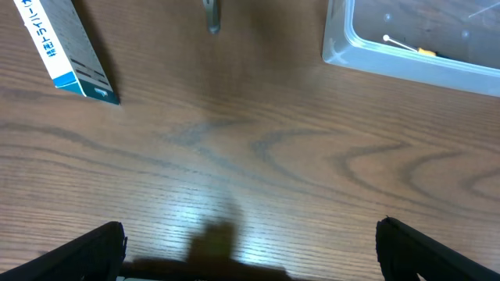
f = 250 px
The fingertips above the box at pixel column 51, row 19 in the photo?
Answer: No.
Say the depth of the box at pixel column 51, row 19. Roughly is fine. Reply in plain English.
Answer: Looks like 24 centimetres.
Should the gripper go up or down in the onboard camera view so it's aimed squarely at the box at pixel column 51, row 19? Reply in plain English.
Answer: Direction: up.
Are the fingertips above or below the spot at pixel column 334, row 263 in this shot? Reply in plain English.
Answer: In the shot, the fingertips are above the spot at pixel column 334, row 263.
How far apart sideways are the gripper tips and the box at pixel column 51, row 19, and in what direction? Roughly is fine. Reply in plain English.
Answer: Approximately 19 centimetres to the left.
